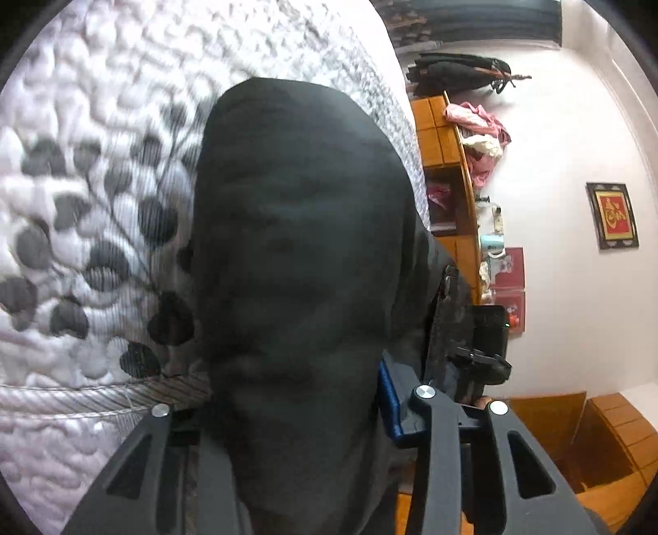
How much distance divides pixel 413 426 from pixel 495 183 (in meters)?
2.62

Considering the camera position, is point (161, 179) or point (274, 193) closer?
point (274, 193)

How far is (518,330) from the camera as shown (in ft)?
5.94

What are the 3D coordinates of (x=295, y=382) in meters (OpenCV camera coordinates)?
(-0.010, 0.031, 0.071)

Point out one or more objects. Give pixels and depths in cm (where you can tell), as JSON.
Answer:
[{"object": "quilted bed", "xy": [82, 206]}, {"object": "wooden shelf", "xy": [452, 165], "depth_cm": 173.8}]

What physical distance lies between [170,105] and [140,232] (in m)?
0.08

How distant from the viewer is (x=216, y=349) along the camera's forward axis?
0.247ft

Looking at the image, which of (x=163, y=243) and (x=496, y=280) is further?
(x=496, y=280)

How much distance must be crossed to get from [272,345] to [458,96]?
3.25 metres

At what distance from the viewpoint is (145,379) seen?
10.0 cm

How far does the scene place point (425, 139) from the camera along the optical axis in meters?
1.84

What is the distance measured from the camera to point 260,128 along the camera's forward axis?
7.3 cm

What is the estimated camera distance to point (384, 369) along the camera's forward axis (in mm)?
99

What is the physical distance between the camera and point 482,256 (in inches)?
67.09

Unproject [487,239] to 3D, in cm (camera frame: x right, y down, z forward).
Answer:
(122.7, -30.8, 165.2)

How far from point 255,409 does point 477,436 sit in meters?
0.08

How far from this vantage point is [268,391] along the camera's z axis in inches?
2.72

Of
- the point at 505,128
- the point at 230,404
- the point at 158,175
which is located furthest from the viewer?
the point at 505,128
